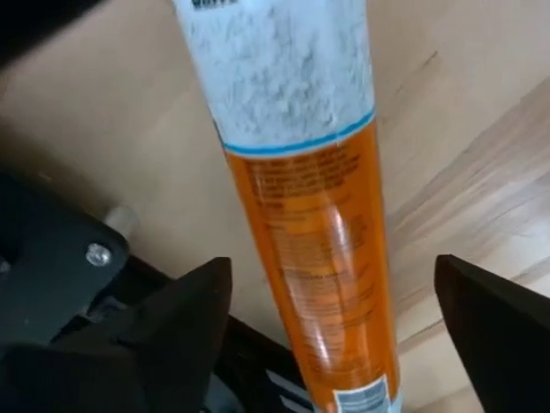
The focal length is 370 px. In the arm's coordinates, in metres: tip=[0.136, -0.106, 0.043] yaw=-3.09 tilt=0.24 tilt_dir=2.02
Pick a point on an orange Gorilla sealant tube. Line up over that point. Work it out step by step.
Orange Gorilla sealant tube: at (279, 49)
Spot straight below the gripper: (330, 246)
Offset right in the picture ≈ -0.014 m
Offset up in the picture ≈ 0.060 m
Picture right, in the arm's axes = (cos(yaw), sin(yaw)) = (cos(-3.09), sin(-3.09)) = (-0.999, -0.052)
Picture up, in the arm's axes = (-sin(yaw), cos(yaw)) = (0.052, -0.999)
Move = offset right · picture right + offset up · picture up = -0.014 · (-0.999, -0.052) + 0.060 · (0.052, -0.999) = (0.017, -0.059) m
New position = tip + move = (0.136, -0.106) + (0.017, -0.059) = (0.153, -0.165) m
Distance to move = √(0.017² + (-0.059)²) = 0.061 m
Already lined up (within 0.02 m)? 0.061 ≥ 0.02, so no
